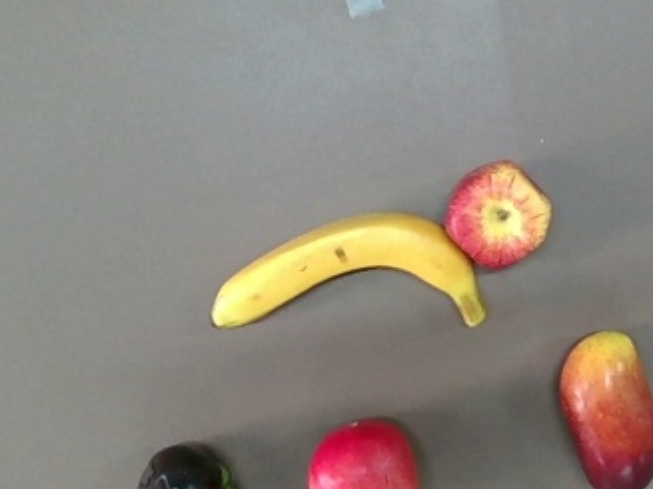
pixel x=454, y=486 range from camera = 22.7 inches.
viewer distance to pixel x=462, y=442 = 22.5 inches.
camera range to pixel x=342, y=158 = 21.7 inches.
